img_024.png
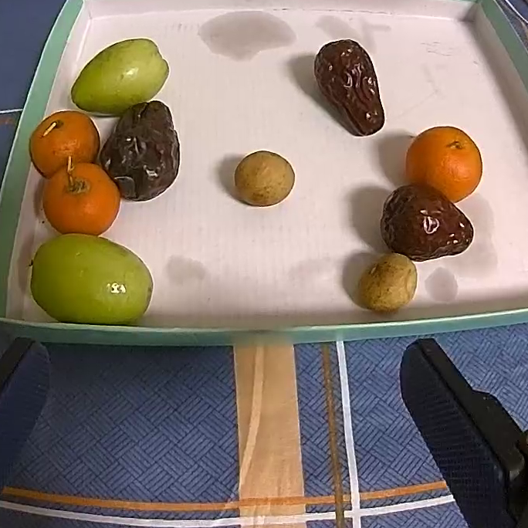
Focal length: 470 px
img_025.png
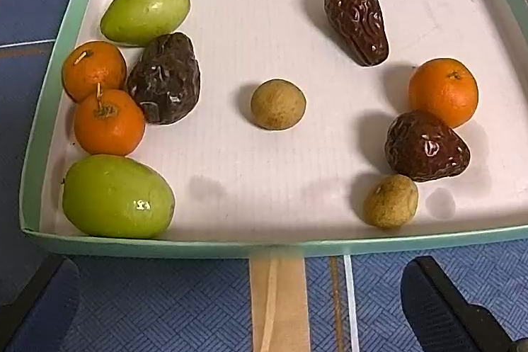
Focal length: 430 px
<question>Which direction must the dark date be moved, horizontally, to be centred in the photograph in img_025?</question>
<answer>right</answer>
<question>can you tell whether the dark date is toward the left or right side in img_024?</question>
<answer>right</answer>
